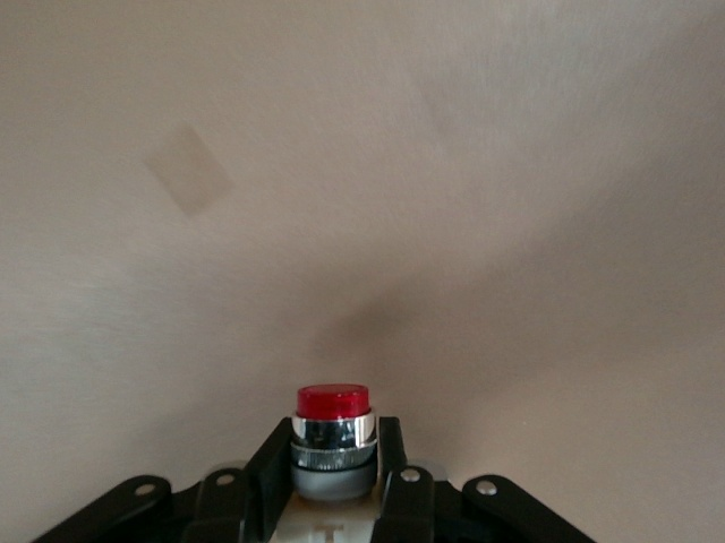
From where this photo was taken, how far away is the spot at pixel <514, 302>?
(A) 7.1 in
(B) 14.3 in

(A) 7.1 in

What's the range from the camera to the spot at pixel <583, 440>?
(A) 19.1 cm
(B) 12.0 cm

(A) 19.1 cm

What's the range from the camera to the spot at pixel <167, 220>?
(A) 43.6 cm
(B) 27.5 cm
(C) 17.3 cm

(C) 17.3 cm

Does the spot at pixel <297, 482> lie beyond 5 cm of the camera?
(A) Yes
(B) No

(A) Yes

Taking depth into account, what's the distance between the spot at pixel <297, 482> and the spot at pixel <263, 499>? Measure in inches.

0.7 in.

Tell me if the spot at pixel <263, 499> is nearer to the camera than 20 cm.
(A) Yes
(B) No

(A) Yes

